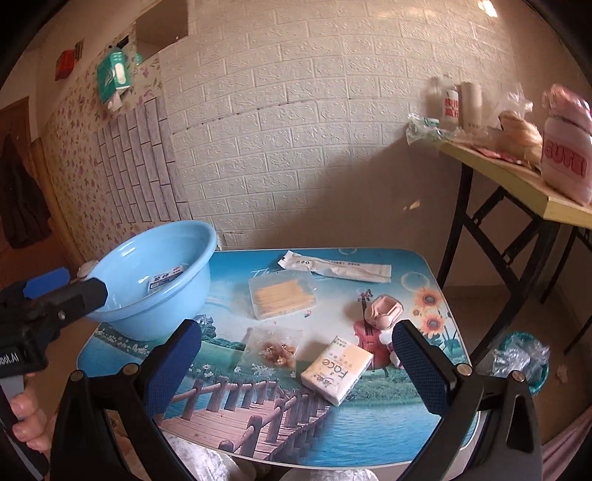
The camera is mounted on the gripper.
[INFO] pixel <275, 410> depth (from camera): 18.5cm.
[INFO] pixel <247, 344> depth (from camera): 25.2cm.
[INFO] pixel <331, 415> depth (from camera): 17.6cm.
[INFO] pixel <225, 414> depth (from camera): 18.2cm.
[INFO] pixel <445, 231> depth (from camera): 74.5cm.
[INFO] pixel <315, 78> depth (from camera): 54.7cm.
